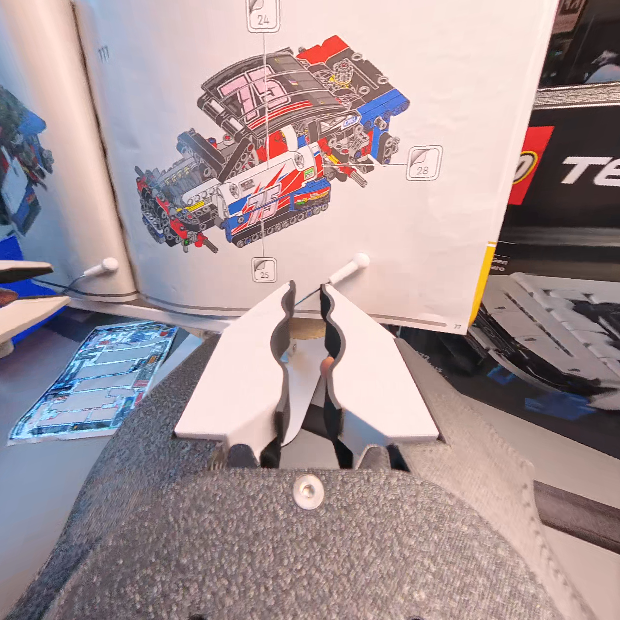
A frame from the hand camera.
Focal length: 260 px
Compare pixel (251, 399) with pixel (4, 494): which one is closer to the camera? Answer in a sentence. Pixel (251, 399) is in front.
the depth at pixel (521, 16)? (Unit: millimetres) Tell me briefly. Close to 110 millimetres.
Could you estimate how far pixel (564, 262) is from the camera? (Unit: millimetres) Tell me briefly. Somewhere near 161 millimetres.
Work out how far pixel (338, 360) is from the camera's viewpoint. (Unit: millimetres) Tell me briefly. Looks like 85 millimetres.
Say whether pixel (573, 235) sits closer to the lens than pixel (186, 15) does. no
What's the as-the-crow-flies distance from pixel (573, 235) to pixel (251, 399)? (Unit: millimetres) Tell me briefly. Straight line: 199 millimetres.
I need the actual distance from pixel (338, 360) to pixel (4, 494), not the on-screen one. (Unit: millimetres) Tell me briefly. Somewhere around 430 millimetres.
